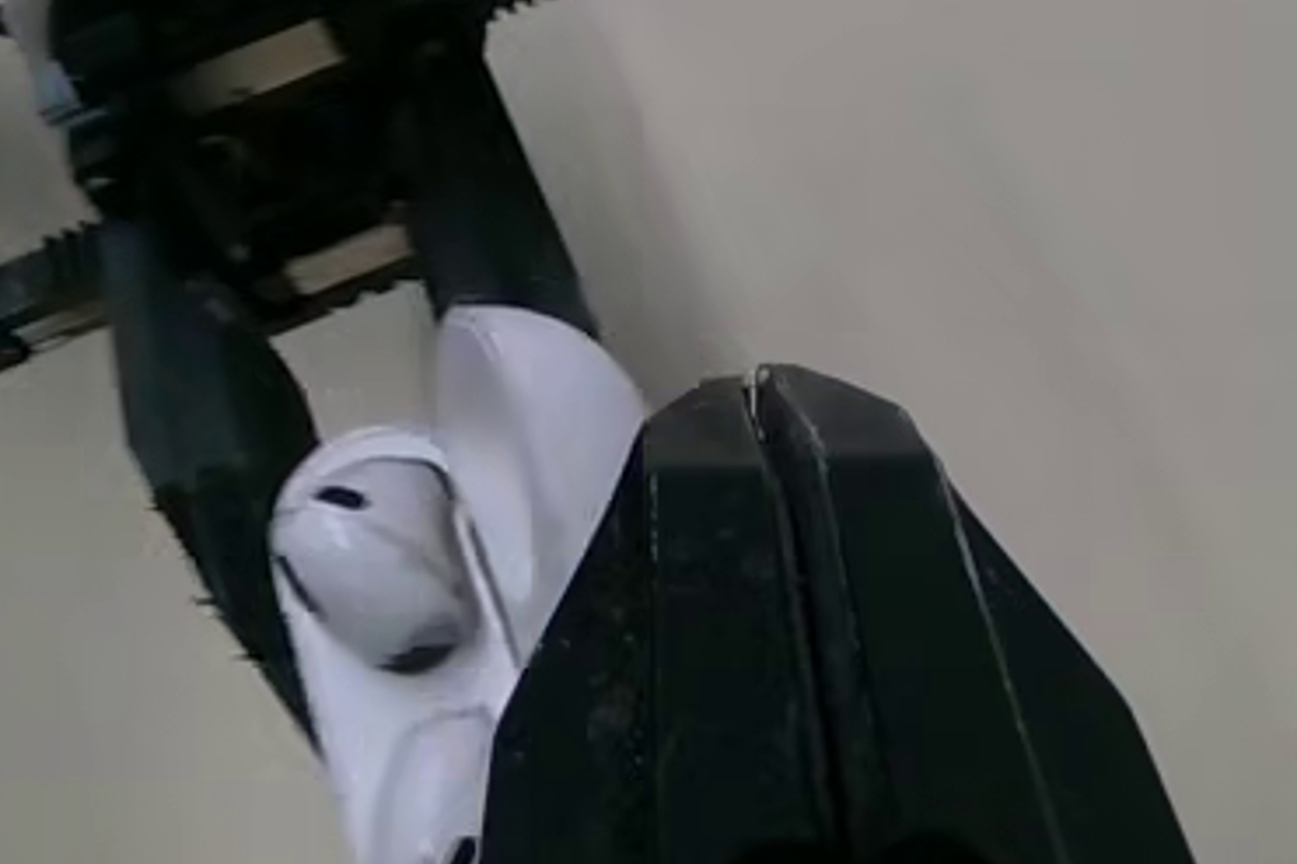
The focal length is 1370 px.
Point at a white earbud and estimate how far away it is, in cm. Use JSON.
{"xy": [368, 540], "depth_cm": 10.8}
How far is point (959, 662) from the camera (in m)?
0.066
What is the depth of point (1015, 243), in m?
0.290
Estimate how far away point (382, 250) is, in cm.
18.2
